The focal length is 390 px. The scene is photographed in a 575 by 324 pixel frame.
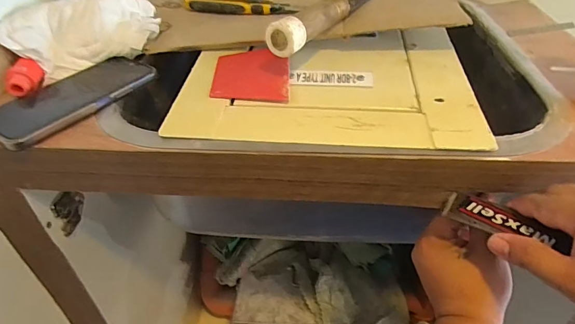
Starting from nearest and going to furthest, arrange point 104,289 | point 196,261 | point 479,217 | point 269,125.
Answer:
point 479,217 → point 269,125 → point 104,289 → point 196,261

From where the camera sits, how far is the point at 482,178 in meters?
0.341

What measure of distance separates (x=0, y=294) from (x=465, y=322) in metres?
0.480

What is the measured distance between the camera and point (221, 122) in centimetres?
37.0

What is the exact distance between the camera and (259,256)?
838 mm

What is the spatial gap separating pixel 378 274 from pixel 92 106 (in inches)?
24.45

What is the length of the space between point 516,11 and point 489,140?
1.204ft

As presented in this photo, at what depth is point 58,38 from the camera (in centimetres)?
45.3

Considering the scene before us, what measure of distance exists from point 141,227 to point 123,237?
0.179 feet

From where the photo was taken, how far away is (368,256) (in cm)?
81.3

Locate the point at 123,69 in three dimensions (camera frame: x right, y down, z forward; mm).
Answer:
(-205, -115, 491)

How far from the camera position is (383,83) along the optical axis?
0.411 m

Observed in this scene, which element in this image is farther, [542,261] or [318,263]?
[318,263]

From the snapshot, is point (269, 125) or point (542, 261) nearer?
point (542, 261)

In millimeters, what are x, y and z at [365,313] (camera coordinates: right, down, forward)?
(152, 295, 761)

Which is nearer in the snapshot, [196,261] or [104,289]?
[104,289]

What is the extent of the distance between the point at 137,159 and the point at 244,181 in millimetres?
98

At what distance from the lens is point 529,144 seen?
341 millimetres

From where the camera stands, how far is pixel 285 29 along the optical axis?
37.1 centimetres

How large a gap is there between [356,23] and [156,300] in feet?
2.037

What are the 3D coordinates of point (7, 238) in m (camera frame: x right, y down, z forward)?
(-0.317, 0.086, 0.442)

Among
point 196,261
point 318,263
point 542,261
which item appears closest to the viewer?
point 542,261

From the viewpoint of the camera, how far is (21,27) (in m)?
0.431
